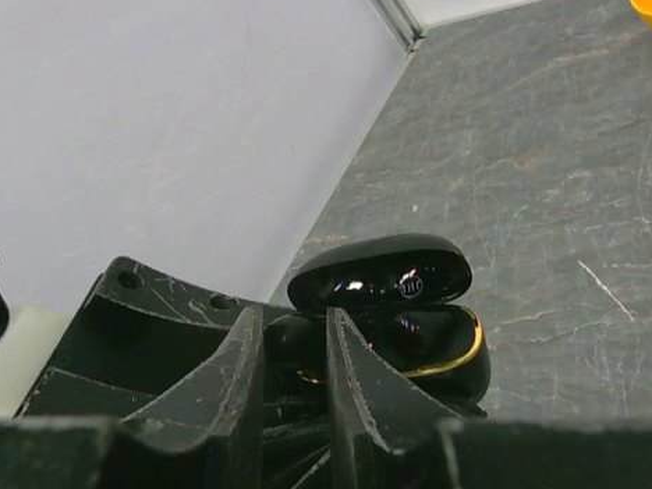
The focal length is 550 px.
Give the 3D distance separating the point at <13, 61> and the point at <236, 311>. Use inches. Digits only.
19.5
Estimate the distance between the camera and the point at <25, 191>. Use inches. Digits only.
21.8
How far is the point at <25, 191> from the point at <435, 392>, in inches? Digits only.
21.2
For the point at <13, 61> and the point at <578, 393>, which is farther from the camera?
point at <13, 61>
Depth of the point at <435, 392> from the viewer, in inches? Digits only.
5.8
